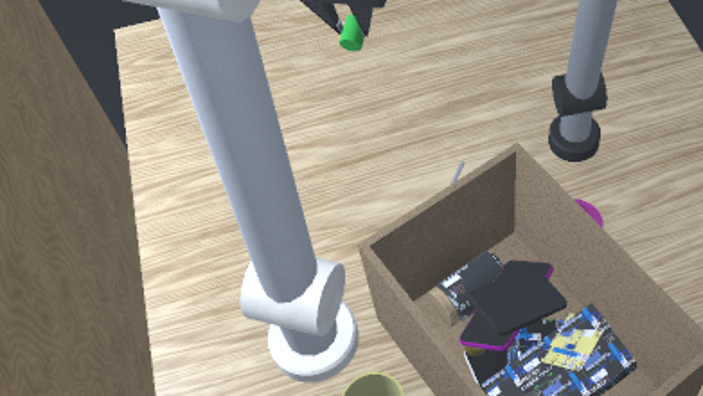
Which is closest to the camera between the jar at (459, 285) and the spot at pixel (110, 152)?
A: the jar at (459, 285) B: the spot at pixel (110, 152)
A
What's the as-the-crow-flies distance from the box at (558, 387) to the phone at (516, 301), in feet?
0.4ft
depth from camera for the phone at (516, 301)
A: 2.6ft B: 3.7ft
B
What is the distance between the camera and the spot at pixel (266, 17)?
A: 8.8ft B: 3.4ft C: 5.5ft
C
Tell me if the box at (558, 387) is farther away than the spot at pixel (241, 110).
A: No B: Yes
B
